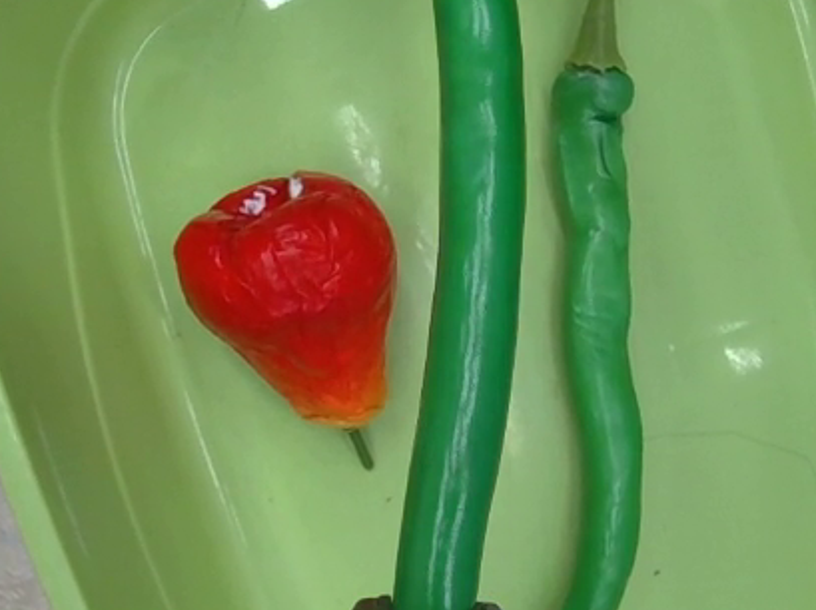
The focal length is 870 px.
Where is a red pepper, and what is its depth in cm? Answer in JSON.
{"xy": [282, 256], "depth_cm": 21.6}
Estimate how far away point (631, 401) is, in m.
0.278
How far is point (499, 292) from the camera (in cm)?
12.1
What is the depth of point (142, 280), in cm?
26.4
